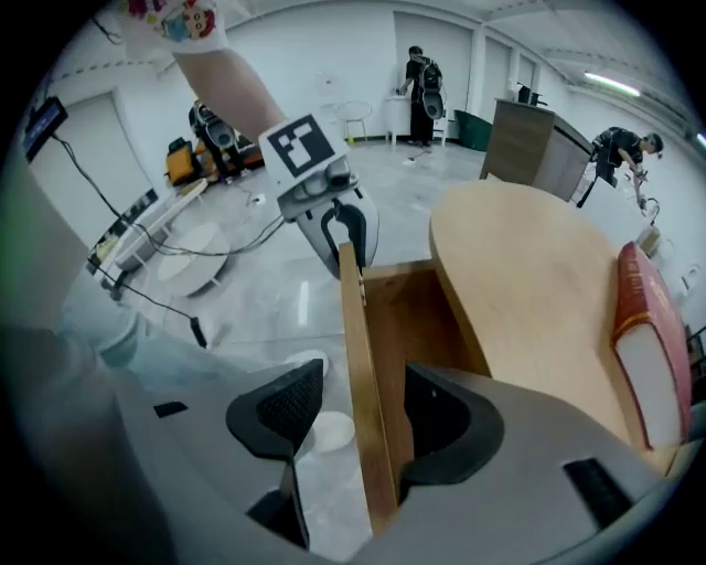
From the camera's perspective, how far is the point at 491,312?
96 millimetres

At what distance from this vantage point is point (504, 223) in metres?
0.153

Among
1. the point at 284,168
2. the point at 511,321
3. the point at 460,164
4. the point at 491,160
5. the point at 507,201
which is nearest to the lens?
the point at 511,321

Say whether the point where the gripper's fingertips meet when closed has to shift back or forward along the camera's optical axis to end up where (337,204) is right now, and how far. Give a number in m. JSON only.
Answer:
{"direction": "forward", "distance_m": 0.088}

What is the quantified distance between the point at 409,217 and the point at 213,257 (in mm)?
1138

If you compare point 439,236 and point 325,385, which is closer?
point 439,236

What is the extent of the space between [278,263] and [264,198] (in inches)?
36.66

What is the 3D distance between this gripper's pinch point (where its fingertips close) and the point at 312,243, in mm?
141

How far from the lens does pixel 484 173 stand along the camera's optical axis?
997mm

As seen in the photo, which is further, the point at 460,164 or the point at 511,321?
the point at 460,164

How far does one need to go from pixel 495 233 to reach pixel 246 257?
1064mm

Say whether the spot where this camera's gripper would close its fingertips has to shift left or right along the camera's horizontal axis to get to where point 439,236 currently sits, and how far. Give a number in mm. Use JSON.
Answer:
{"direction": "right", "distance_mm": 79}

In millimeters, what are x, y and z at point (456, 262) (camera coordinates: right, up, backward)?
(77, 15, -124)

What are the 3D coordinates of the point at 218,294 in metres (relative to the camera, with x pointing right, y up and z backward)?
(-0.731, -0.072, -0.703)

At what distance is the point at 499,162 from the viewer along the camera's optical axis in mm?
827

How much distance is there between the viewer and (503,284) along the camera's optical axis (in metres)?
0.108

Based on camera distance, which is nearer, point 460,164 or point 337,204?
point 337,204

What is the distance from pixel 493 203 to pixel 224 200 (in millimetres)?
2357

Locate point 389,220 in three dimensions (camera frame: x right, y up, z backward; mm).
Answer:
(169, 352, -935)

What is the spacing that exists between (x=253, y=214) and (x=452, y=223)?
4.743 feet

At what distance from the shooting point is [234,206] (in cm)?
131.6

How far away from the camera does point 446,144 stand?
2.443 metres

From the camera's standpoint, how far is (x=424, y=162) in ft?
5.258

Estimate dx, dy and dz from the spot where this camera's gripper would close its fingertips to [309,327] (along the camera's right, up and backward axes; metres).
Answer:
(-0.182, -0.120, -0.477)

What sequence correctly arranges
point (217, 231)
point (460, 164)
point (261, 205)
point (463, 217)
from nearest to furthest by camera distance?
point (463, 217), point (217, 231), point (261, 205), point (460, 164)

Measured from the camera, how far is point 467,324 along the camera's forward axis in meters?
0.098

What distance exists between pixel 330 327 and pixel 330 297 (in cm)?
12.4
